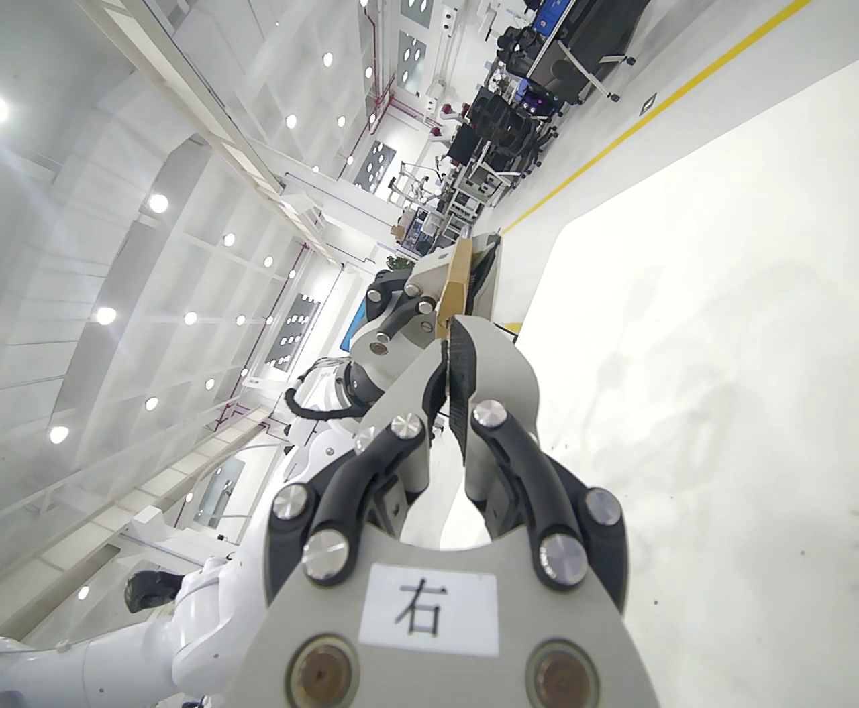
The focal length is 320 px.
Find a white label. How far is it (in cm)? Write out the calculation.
Position in the image: (413, 608)
Edge pixels: (364, 603), (497, 616)
Apparent size = √((497 − 364)² + (616 − 603)²) = 134 px
Actual size ≈ 2.2 cm
Depth = focal length × actual size ÷ apparent size = 320 × 2.2 ÷ 134 = 5.3 cm
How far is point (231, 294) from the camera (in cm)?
472.5
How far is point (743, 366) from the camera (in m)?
0.199
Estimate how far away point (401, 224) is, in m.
4.864
